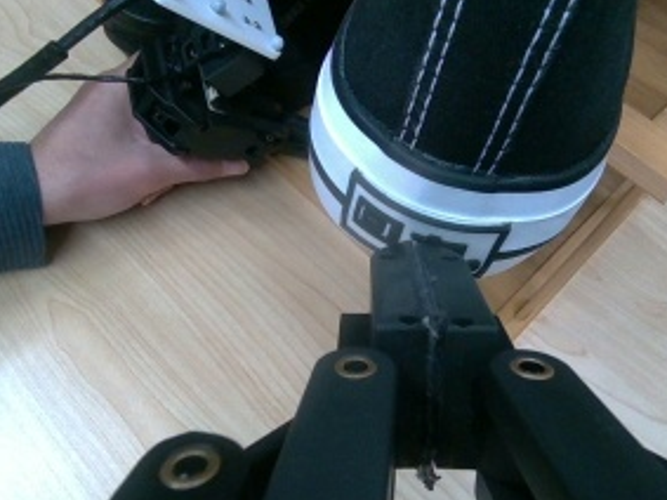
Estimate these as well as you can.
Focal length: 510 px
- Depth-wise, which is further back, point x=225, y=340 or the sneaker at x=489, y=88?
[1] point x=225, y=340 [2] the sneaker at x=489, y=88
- [1] point x=225, y=340
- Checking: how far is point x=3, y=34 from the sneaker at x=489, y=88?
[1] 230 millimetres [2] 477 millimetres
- [2] 477 millimetres
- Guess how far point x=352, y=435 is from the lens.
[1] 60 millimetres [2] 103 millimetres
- [1] 60 millimetres
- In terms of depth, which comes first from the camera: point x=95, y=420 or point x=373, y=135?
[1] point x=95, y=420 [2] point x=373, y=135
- [2] point x=373, y=135
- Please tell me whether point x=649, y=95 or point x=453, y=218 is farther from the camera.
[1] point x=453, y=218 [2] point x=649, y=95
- [2] point x=649, y=95
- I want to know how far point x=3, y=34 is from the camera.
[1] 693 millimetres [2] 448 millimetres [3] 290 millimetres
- [2] 448 millimetres
